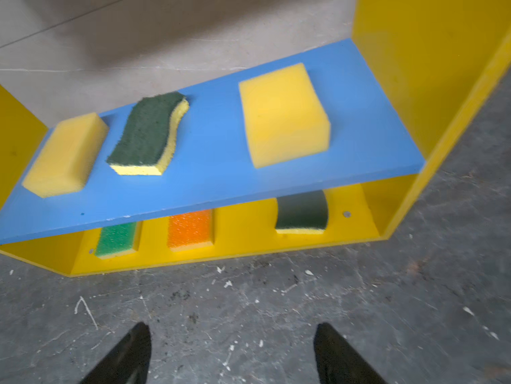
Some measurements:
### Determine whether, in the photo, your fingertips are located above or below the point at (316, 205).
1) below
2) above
1)

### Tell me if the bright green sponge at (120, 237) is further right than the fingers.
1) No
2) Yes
1)

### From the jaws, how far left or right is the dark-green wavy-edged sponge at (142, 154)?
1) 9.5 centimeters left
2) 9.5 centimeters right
1)

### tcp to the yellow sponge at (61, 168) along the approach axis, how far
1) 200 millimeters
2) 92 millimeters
1)

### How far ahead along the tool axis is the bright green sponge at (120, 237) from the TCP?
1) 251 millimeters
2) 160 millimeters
1)

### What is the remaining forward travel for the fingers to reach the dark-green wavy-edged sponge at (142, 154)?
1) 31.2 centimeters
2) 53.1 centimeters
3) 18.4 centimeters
3)

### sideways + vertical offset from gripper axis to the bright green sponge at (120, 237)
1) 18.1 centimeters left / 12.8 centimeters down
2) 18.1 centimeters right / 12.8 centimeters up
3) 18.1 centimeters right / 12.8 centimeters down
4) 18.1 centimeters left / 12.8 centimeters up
1)

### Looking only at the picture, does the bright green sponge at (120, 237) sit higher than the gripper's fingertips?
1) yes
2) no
1)

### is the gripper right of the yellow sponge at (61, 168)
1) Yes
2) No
1)

